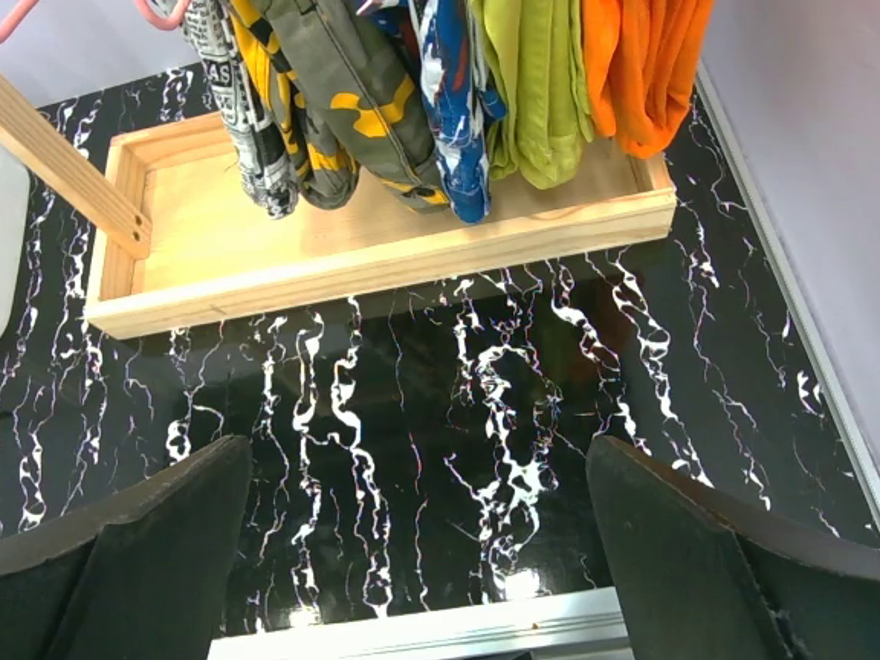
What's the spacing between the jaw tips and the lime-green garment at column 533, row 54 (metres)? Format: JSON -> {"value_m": 0.285}
